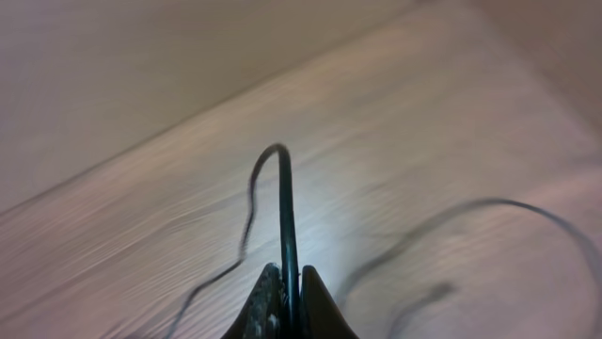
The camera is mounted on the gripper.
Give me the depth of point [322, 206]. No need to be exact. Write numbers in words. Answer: forty-seven centimetres
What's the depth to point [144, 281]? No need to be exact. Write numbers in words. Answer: forty-six centimetres
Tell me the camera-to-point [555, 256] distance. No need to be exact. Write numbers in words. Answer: forty-two centimetres
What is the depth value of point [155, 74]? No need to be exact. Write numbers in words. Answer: forty-two centimetres
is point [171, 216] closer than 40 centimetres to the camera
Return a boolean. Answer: false
